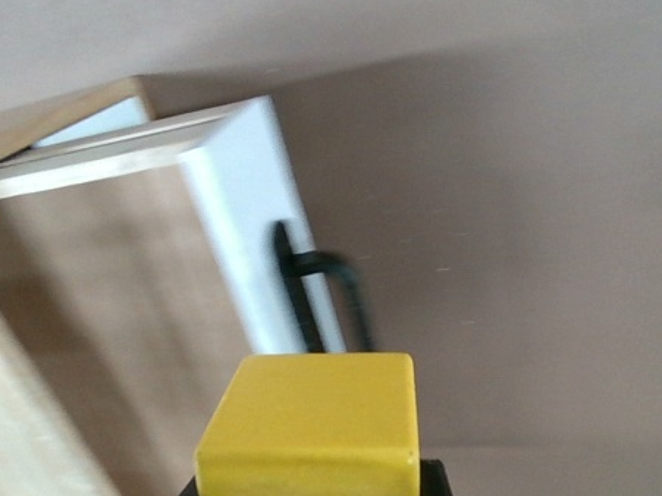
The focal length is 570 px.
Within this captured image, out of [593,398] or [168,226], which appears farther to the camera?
[593,398]

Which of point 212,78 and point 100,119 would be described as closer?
point 100,119

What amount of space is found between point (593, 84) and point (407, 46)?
0.121 m

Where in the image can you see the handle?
(326, 298)

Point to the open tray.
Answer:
(88, 307)

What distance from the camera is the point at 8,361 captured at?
24.8 centimetres

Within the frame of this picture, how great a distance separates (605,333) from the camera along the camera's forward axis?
0.435m

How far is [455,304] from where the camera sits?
45.9 centimetres

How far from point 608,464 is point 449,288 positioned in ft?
0.768

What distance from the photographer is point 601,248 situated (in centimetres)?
40.4

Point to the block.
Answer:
[313, 483]

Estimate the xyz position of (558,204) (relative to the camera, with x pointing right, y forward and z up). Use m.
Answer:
(0.162, 0.398, 0.031)

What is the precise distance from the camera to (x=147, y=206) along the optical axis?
0.958ft

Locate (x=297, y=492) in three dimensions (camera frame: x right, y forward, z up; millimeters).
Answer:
(-8, 125, -55)

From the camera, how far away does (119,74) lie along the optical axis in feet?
1.430

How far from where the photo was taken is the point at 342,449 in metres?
0.123

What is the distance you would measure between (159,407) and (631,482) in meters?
0.427

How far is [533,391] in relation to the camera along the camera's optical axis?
1.575 ft

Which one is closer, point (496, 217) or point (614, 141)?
point (614, 141)

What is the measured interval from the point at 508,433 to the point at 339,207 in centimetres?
26.5
